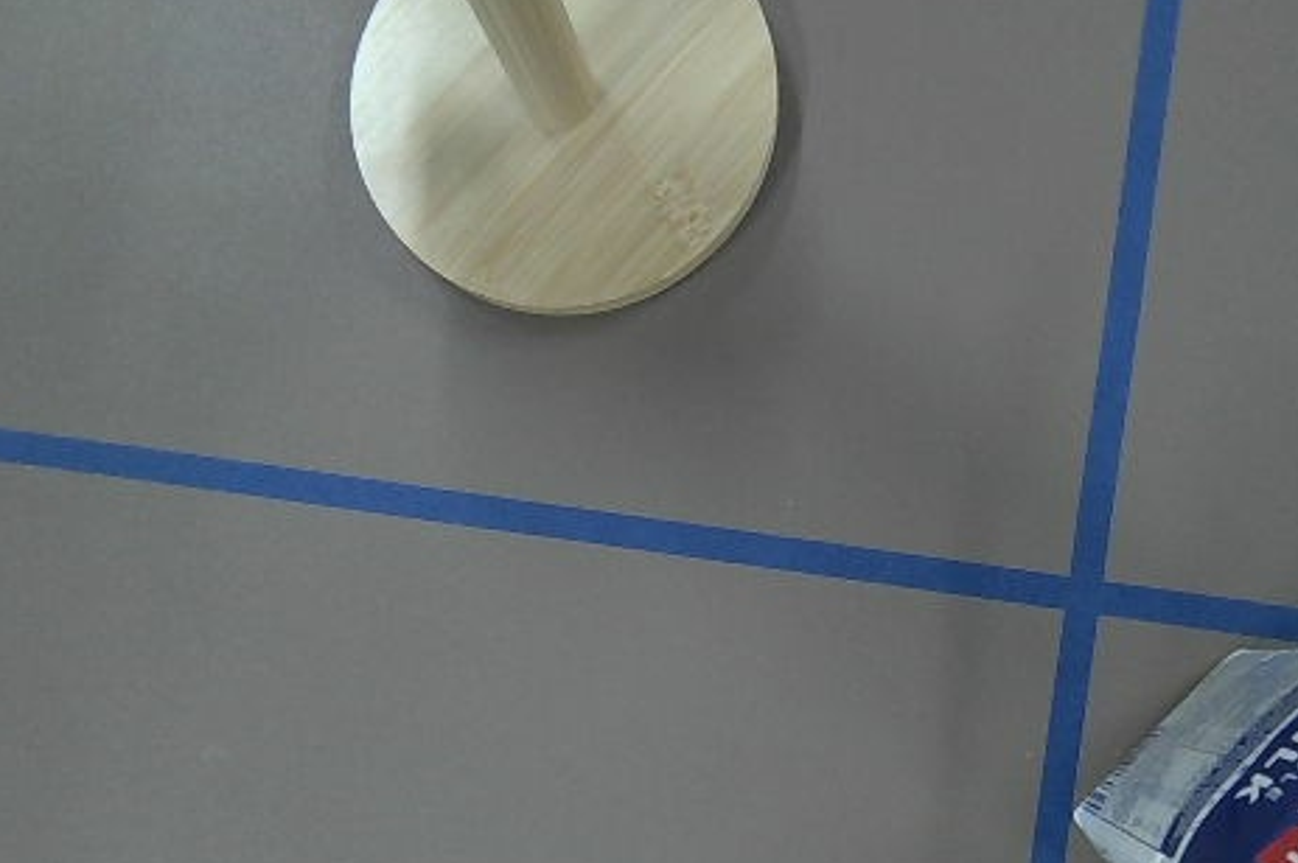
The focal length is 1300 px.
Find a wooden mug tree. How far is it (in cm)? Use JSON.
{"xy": [564, 149], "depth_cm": 38.0}
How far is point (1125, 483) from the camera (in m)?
0.381
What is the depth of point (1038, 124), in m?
0.387
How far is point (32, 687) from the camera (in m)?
0.393
